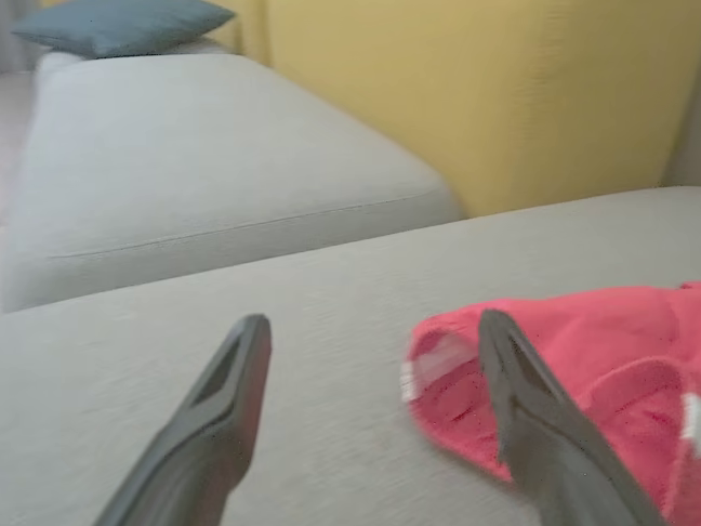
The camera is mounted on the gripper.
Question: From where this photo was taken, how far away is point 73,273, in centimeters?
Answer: 55.1 centimeters

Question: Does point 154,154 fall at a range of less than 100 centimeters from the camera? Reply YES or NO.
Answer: YES

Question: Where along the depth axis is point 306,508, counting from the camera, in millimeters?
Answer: 237 millimeters

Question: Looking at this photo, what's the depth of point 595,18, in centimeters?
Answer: 60.6 centimeters

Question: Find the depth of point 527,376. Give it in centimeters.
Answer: 8.9 centimeters

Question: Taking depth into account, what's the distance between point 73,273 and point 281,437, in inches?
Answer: 15.1 inches

